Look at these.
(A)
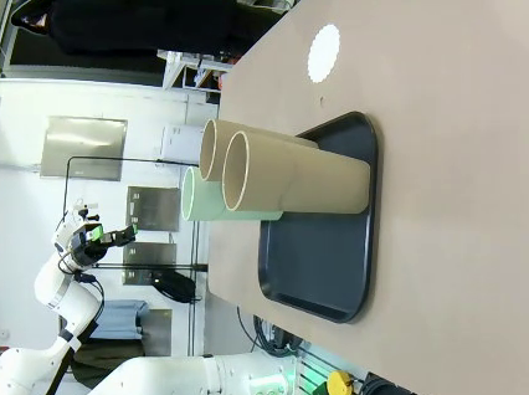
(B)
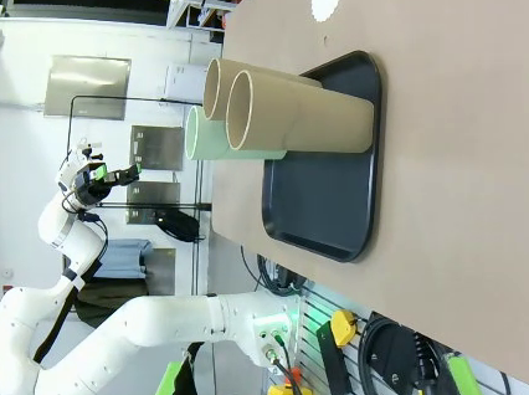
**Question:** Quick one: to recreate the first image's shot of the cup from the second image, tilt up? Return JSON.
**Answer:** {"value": "yes"}

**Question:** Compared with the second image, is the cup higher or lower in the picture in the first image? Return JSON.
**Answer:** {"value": "lower"}

